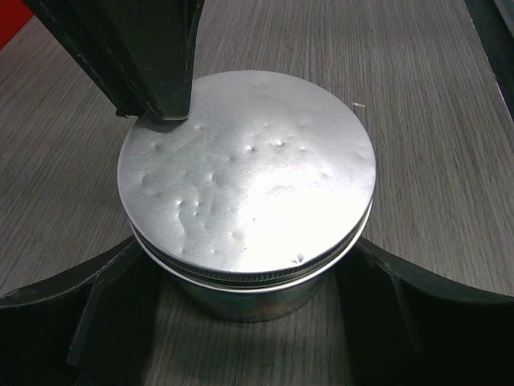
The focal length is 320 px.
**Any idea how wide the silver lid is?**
78 mm

